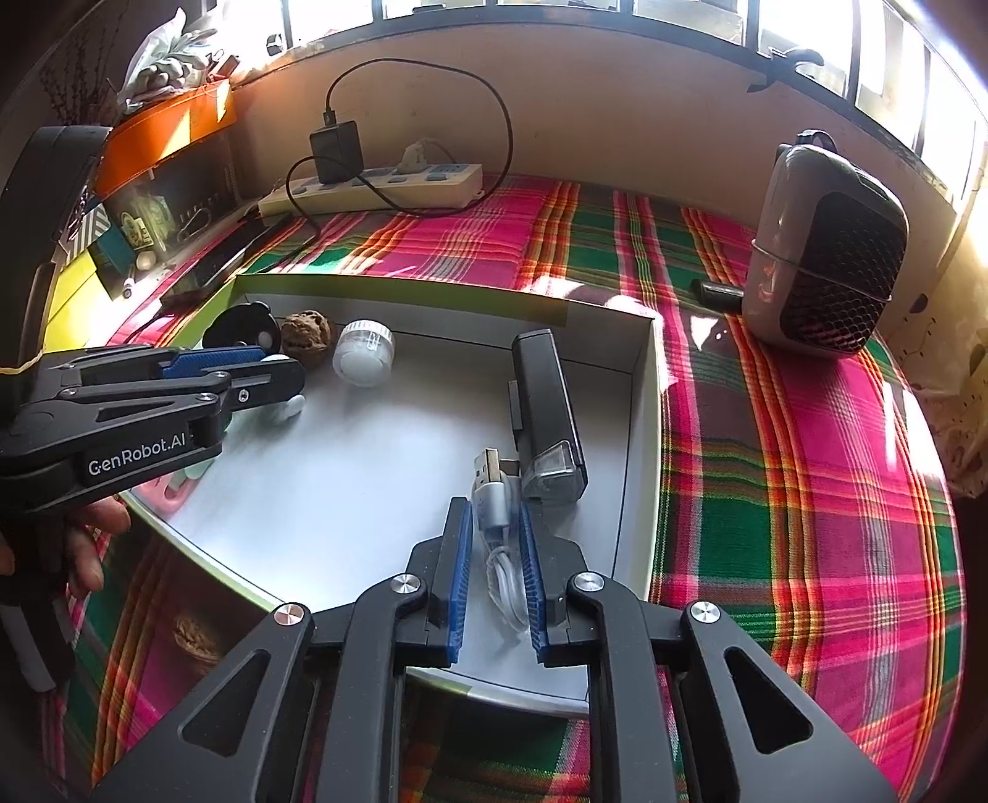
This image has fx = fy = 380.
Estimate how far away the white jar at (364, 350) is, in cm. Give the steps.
Actual size ~ 3.0 cm
Endpoints: (356, 386), (372, 320)
Size in pixels = sqrt((372 - 356)**2 + (386 - 320)**2) = 68 px
Depth = focal length * actual size / size in pixels = 380 * 3.0 / 68 = 16.8 cm
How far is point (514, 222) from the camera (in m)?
0.290
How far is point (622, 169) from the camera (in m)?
0.342
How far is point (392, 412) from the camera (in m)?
0.164
